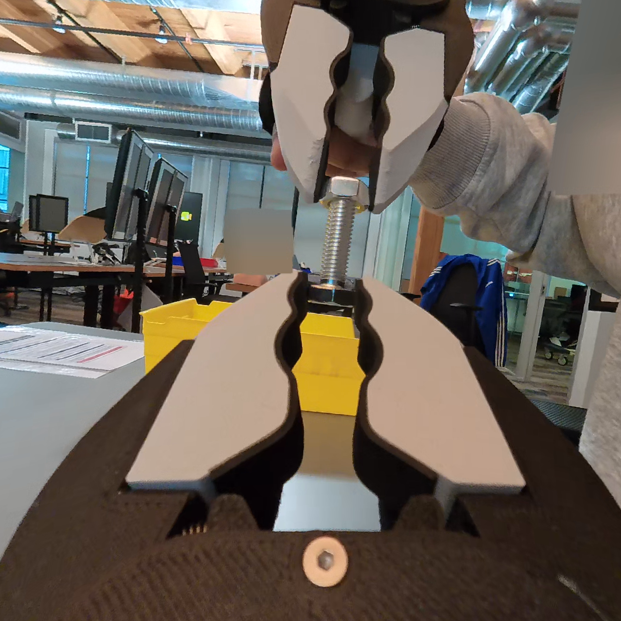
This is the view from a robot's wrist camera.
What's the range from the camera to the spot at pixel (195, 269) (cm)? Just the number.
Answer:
377.3
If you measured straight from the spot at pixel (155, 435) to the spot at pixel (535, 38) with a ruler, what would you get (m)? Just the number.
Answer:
3.076
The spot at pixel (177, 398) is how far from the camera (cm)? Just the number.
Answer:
8.1
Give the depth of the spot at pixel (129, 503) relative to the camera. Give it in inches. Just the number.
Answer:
2.5
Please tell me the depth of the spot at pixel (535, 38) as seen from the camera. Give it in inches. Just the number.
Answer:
87.2
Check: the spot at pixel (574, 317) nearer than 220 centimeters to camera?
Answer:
No.
